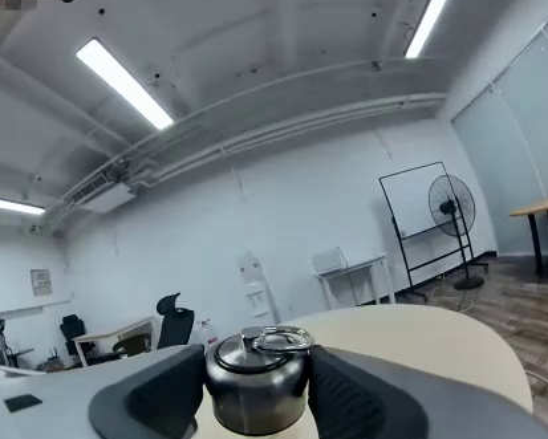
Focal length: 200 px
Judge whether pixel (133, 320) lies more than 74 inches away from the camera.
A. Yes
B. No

A

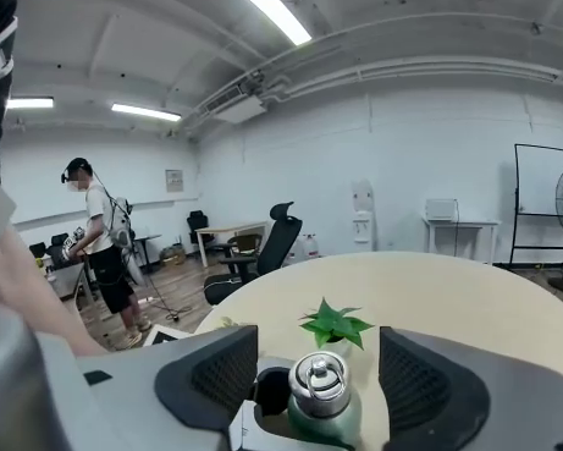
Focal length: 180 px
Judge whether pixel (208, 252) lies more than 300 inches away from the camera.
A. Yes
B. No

B

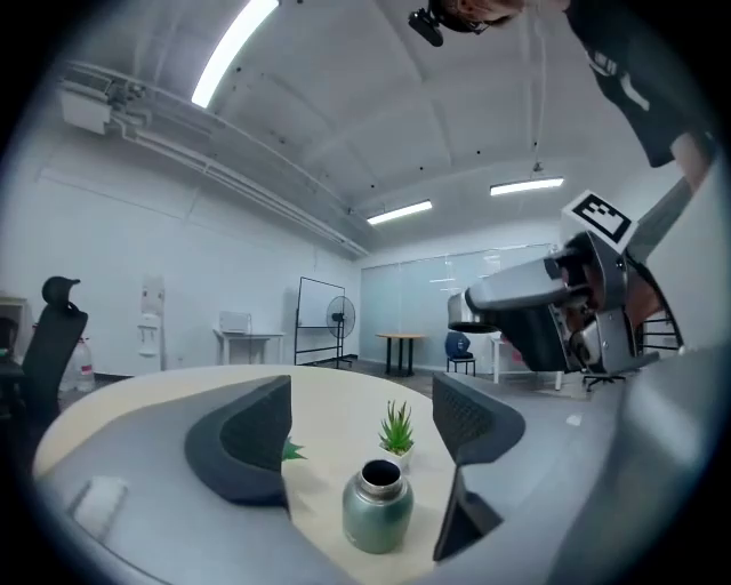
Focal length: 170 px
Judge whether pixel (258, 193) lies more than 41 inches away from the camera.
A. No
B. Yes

B

